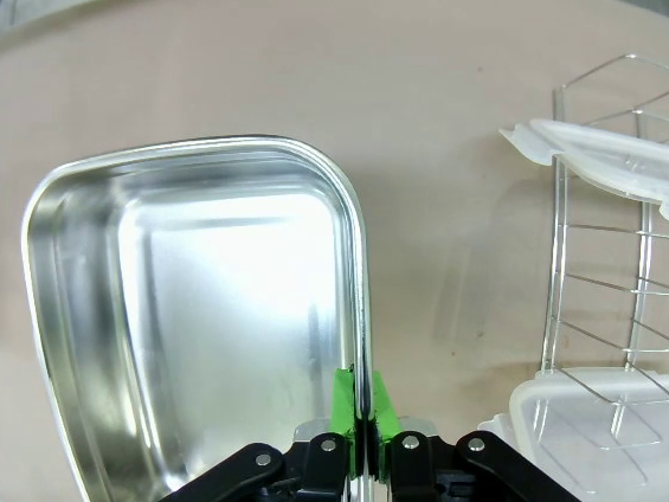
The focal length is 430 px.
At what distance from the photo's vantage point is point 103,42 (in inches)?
12.63

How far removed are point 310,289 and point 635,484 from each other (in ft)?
0.850

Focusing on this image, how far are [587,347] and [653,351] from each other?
77 mm

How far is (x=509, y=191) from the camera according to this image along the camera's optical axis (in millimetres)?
309

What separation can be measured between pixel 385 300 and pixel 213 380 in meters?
0.141

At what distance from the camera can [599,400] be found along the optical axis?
315 mm

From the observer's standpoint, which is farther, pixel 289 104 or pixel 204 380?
pixel 289 104

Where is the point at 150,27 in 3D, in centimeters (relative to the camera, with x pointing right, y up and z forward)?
(-16.0, 19.7, 31.7)

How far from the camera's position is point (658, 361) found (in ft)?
1.009

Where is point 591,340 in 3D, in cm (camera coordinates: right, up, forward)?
(21.7, -7.4, 31.2)

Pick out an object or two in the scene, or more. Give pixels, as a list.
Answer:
- empty pan (193,327)

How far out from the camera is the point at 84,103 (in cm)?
32.7

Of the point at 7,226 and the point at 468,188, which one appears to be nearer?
the point at 468,188

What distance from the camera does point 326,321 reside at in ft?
0.911

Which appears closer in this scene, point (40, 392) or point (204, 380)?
point (204, 380)

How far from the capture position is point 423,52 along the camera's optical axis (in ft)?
1.001

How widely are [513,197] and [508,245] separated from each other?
0.124 ft

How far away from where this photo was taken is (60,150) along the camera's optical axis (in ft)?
1.088
